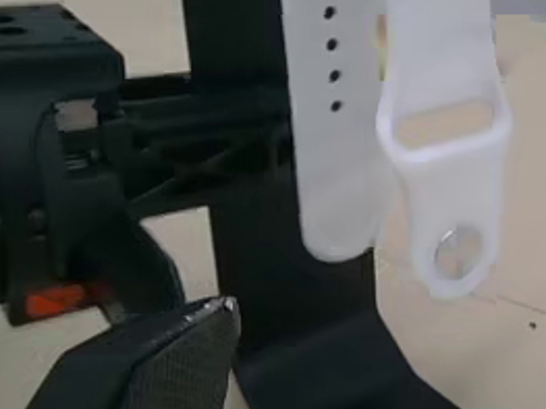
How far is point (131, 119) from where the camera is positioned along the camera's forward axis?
17.5 cm

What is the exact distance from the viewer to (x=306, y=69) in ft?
0.556

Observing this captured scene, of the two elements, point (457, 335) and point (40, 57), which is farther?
point (457, 335)

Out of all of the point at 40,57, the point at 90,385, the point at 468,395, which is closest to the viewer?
the point at 90,385

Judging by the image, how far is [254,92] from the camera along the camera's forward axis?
0.649 ft

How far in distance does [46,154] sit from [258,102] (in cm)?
5.3

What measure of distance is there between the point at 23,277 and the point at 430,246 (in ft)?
0.260

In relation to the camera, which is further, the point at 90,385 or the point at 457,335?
the point at 457,335

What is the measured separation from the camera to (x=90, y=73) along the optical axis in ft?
0.551

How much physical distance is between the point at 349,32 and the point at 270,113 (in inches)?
1.38

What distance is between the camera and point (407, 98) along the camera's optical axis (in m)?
0.141

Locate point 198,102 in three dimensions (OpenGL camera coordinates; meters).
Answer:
(-0.016, 0.023, -0.189)

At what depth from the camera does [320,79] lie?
0.172 metres

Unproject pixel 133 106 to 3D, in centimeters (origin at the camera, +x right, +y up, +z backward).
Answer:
(-2.8, 2.0, -17.9)

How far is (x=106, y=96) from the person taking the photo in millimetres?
170

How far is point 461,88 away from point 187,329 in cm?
7.6

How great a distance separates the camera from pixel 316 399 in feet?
0.795

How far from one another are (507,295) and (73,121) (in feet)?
0.600

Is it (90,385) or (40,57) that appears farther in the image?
(40,57)

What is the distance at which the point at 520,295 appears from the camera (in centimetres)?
29.2

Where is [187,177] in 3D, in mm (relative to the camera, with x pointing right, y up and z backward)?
(-18, 6, -187)

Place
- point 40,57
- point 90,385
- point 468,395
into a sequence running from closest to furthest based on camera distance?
1. point 90,385
2. point 40,57
3. point 468,395
